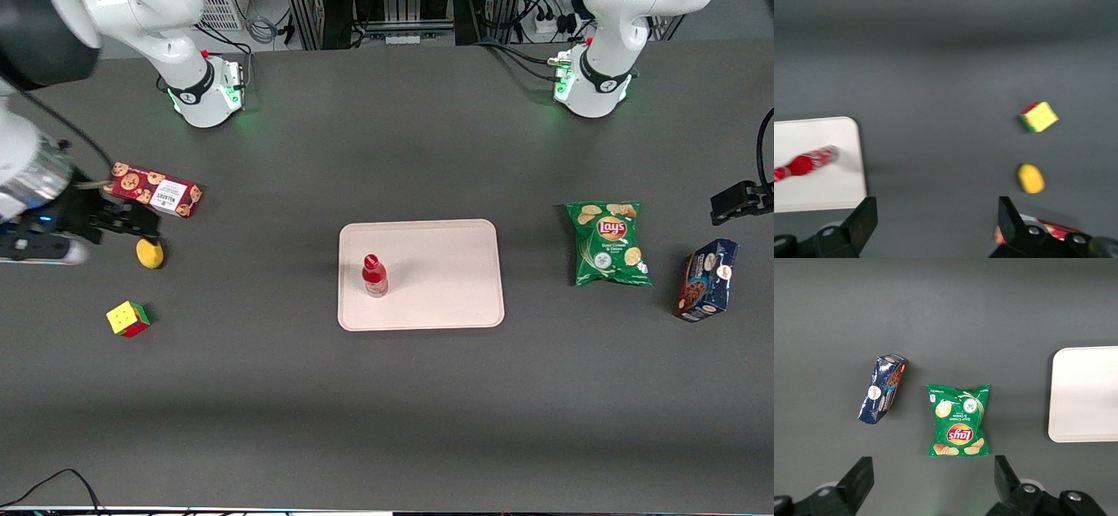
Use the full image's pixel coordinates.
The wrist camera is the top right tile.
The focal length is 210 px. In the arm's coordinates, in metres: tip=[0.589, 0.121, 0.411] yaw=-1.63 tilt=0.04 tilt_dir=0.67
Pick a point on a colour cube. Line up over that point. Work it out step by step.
Colour cube: at (1038, 116)
Going straight down, the gripper lands at: (950, 133)
Offset right in the picture: about 0.224 m
Offset up in the picture: about 0.044 m
Picture right, in the arm's axes = (cos(yaw), sin(yaw)) = (cos(-1.63), sin(-1.63)) = (-0.059, -0.998)
Picture up, in the arm's axes = (-sin(yaw), cos(yaw)) = (0.998, -0.059)
Move = offset right * picture right + offset up * picture up = 0.224 * (-0.059, -0.998) + 0.044 * (0.998, -0.059) = (0.031, -0.226) m
New position = tip + move = (0.589, 0.121) + (0.031, -0.226) = (0.620, -0.105) m
Length of the move = sqrt(0.031^2 + (-0.226)^2) = 0.228 m
Lined up before moving (within 0.02 m)? 0.228 >= 0.02, so no
